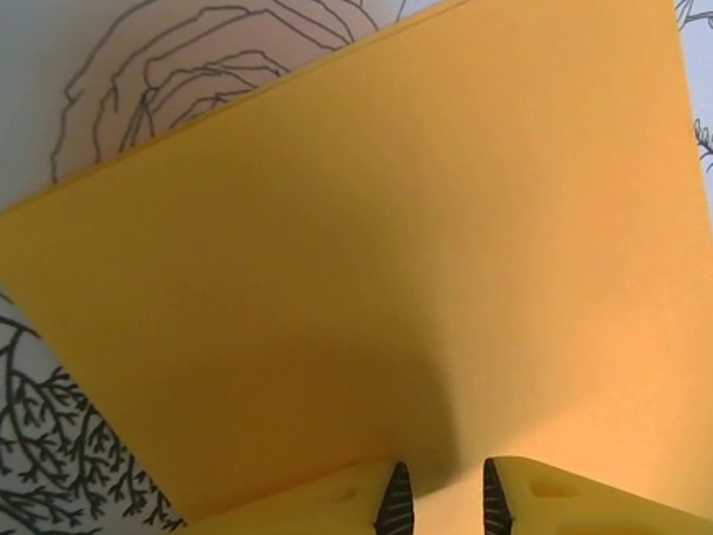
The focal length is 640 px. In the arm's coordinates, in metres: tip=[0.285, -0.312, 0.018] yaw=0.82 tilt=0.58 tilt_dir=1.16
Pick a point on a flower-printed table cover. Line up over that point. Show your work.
Flower-printed table cover: at (101, 2)
Spot straight below the gripper: (440, 481)
Offset right in the image ≈ -0.037 m
Offset up in the image ≈ 0.066 m
Image right, in the arm's axes = (cos(yaw), sin(yaw)) = (cos(0.82), sin(0.82)) = (0.682, 0.731)
Image up, in the arm's axes = (-sin(yaw), cos(yaw)) = (-0.731, 0.682)
Move = offset right × image right + offset up × image up = -0.037 × (0.682, 0.731) + 0.066 × (-0.731, 0.682) = (-0.073, 0.018) m
New position = tip + move = (0.285, -0.312) + (-0.073, 0.018) = (0.212, -0.294) m
Length of the move = √((-0.073)² + 0.018²) = 0.075 m
Lined up to begin with (within 0.02 m)? 0.075 ≥ 0.02, so no
